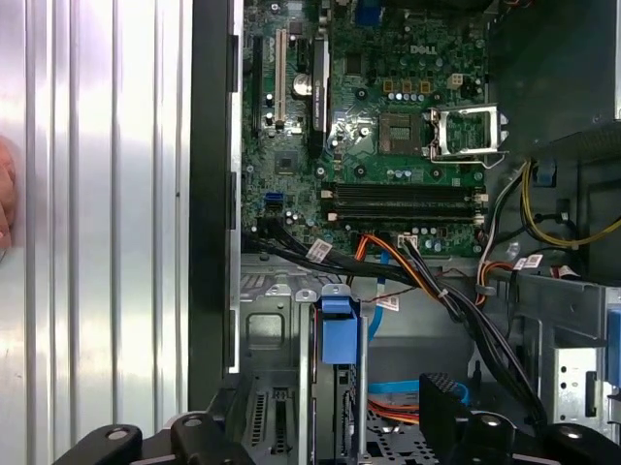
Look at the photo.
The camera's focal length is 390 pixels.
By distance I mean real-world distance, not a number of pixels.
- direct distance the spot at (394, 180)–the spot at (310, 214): 8.8 centimeters
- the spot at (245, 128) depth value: 36.2 centimeters
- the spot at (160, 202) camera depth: 37.5 centimeters
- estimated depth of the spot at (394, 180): 37.3 centimeters
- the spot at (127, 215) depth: 37.3 centimeters
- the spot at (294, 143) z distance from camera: 36.6 centimeters
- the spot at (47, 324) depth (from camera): 36.7 centimeters
